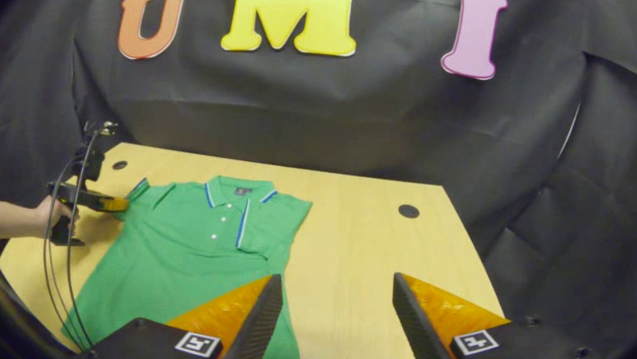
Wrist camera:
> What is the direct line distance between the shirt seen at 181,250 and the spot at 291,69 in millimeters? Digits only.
522
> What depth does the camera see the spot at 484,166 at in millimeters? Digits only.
639
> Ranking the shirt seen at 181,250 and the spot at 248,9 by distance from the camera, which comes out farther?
spot at 248,9
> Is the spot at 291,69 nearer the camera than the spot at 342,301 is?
No
